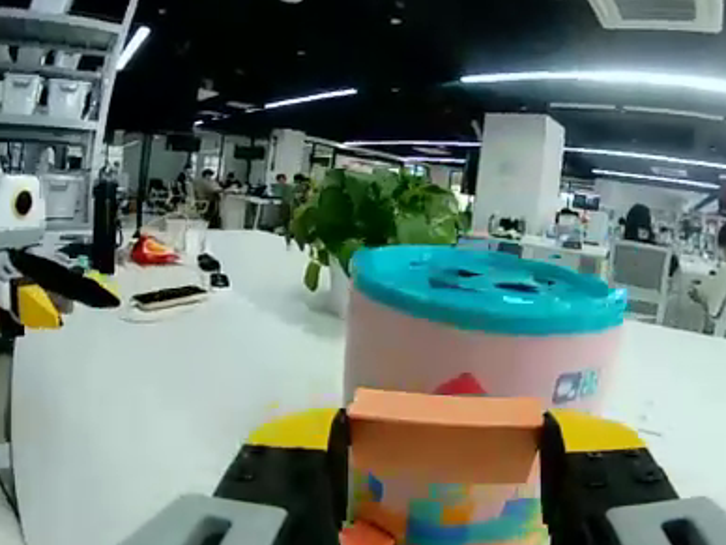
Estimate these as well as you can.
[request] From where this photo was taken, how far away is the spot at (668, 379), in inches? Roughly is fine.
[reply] 20 in.
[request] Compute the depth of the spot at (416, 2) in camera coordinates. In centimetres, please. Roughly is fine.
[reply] 277 cm.
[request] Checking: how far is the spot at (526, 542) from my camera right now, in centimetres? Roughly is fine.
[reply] 21 cm.
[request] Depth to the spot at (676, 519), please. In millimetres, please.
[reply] 41 mm.
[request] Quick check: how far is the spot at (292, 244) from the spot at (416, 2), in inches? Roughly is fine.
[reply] 100 in.
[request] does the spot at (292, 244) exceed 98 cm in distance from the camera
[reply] Yes.
